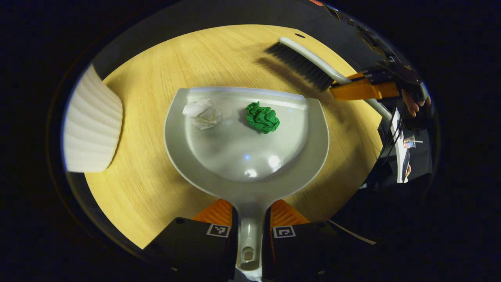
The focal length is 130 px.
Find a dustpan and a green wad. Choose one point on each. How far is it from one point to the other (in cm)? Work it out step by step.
Dustpan: pixel (247, 156), depth: about 15.8 cm
Green wad: pixel (262, 117), depth: about 14.9 cm
Gap across the image: about 5.8 cm
Depth gap = 15.8 - 14.9 = 0.9 cm
Distance = sqrt(gap across the image^2 + depth gap^2) = sqrt(5.8^2 + 0.9^2) = 5.9 cm
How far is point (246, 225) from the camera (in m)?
0.090
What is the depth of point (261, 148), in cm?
16.1
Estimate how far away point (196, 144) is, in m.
0.151
